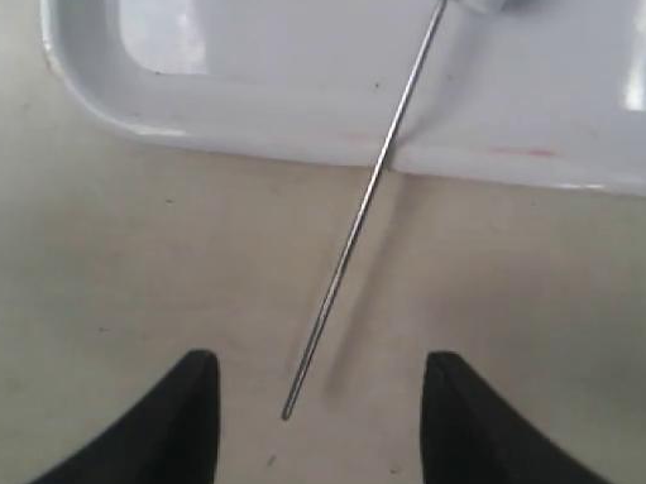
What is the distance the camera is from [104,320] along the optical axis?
0.20m

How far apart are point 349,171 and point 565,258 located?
0.06 m

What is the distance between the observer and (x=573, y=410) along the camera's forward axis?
0.17 metres

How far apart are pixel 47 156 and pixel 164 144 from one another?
4.4 centimetres

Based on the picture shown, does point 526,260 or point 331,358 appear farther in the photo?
point 331,358

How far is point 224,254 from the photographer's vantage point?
18.9cm

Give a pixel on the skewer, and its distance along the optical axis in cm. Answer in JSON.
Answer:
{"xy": [350, 244], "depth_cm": 17.8}

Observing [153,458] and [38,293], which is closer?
[153,458]

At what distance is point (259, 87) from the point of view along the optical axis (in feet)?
0.57

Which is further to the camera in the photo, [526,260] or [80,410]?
[80,410]

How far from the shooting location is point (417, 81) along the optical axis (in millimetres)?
163

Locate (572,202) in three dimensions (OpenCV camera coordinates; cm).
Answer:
(6.4, -1.0, 16.2)

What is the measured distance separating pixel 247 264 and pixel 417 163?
6.0cm

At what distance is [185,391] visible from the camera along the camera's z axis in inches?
3.85

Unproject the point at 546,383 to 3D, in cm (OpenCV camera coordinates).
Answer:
(6.2, 3.9, 17.4)

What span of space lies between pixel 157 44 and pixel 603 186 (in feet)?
0.41

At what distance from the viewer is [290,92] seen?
6.77 inches

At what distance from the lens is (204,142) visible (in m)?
0.17
